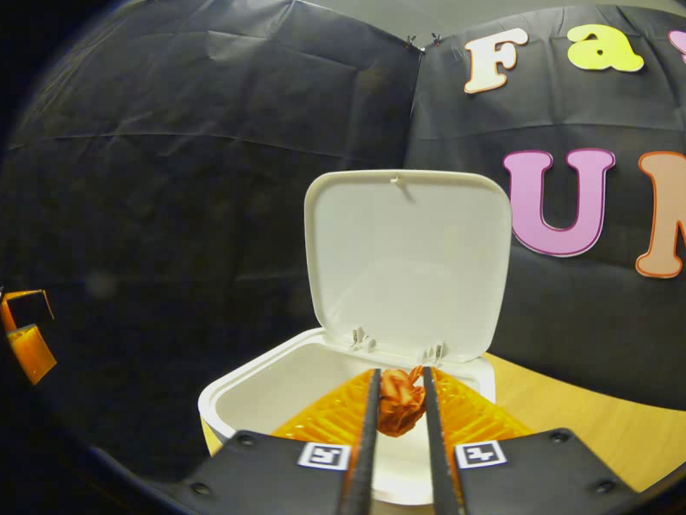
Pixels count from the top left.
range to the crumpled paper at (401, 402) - 116 millimeters.
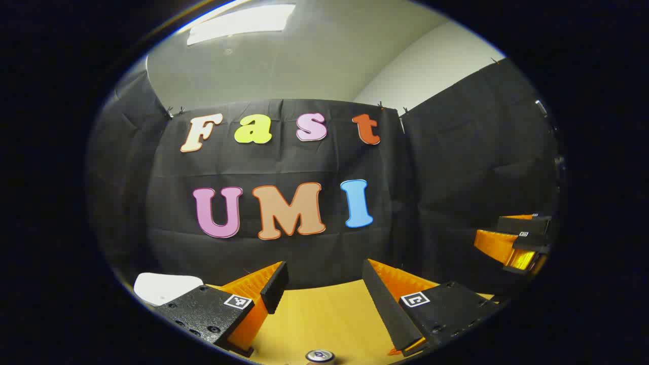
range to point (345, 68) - 1487 millimeters.
